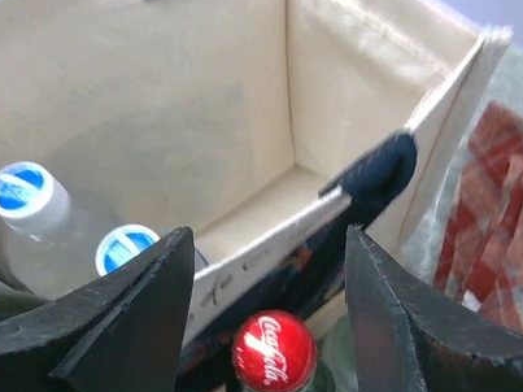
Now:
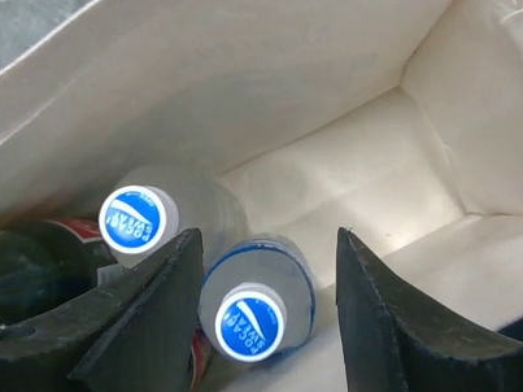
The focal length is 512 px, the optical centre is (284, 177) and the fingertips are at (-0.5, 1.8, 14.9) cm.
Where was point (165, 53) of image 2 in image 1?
[55, 79]
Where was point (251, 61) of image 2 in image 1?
[135, 99]
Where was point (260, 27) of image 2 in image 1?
[131, 54]
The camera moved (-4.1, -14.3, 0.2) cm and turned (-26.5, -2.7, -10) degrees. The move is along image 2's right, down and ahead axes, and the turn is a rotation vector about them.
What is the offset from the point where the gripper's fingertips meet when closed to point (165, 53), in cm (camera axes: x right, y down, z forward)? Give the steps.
Same point in image 1: (55, 79)
Lens distortion: small
With the camera's turn undone = (55, 79) rotated by (26.5, 2.7, 10) degrees = (79, -257)
Shift in y = -257 - 53 = -310 px
Pixels from centre = -257 - 177 = -434 px
Depth = (focal length · move down - pixels from centre · move ahead) / shift = (512 · (-14.3) - (-434) · 0.2) / (-310) = (-7321.6 - (-86.8)) / (-310) = -7234.8 / (-310) = 23.3 cm
Right of the camera = (x - centre x) · depth / focal length = (165 - 284) · 23.3 / 512 = -5.4 cm
Down from the camera = (y - centre y) · depth / focal length = (53 - 177) · 23.3 / 512 = -5.6 cm
From the fingertips = (right, down, depth) - fingertips = (-5.4, -5.6, 23.3) - (-0.5, 1.8, 14.9) = (-4.9, -7.4, 8.4) cm
Between the fingers? no
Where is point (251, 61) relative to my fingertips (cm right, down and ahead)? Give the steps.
Same point in image 1: (135, 99)
Lens distortion: small
With the camera's turn undone = (135, 99) rotated by (26.5, 2.7, 10) degrees = (174, -210)
Shift in y = -210 - 61 = -271 px
Pixels from centre = -210 - 177 = -387 px
Depth = (focal length · move down - pixels from centre · move ahead) / shift = (512 · (-14.3) - (-387) · 0.2) / (-271) = (-7321.6 - (-77.4)) / (-271) = -7244.2 / (-271) = 26.7 cm
Right of the camera = (x - centre x) · depth / focal length = (251 - 284) · 26.7 / 512 = -1.7 cm
Down from the camera = (y - centre y) · depth / focal length = (61 - 177) · 26.7 / 512 = -6.0 cm
From the fingertips = (right, down, depth) - fingertips = (-1.7, -6.0, 26.7) - (-0.5, 1.8, 14.9) = (-1.2, -7.8, 11.8) cm
Between the fingers? no
